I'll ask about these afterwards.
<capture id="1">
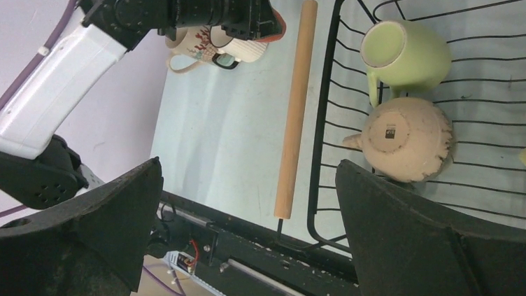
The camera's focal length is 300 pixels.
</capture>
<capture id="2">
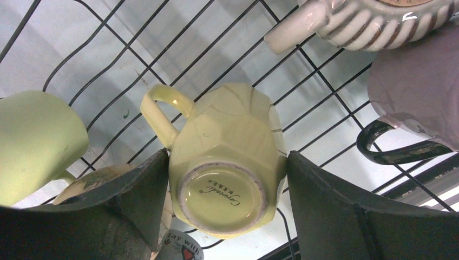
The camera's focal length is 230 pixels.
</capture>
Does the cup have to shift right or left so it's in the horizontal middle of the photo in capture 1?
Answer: left
